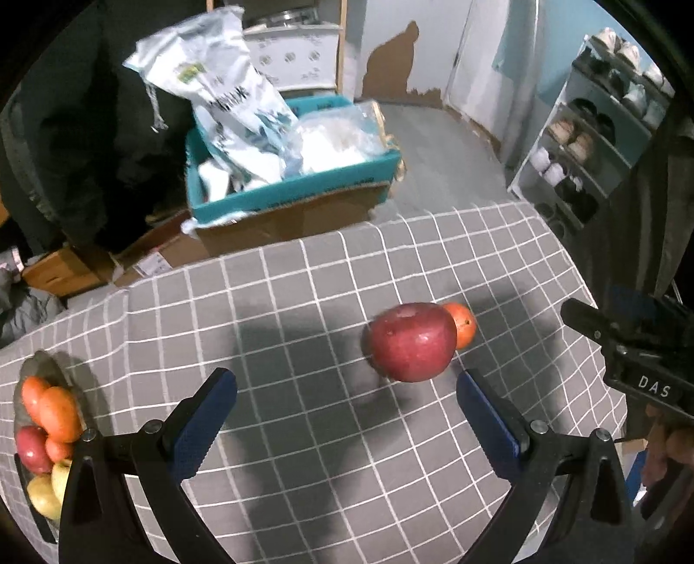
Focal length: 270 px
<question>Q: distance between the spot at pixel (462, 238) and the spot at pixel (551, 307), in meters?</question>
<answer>0.156 m</answer>
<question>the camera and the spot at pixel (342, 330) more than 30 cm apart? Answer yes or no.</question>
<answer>no</answer>
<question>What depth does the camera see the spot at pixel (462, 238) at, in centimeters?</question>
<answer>30.5 cm</answer>
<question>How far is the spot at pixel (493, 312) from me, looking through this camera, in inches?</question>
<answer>10.9 in</answer>
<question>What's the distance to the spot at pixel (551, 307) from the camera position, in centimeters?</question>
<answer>27.2 cm</answer>
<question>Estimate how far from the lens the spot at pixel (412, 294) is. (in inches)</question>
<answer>10.8 in</answer>
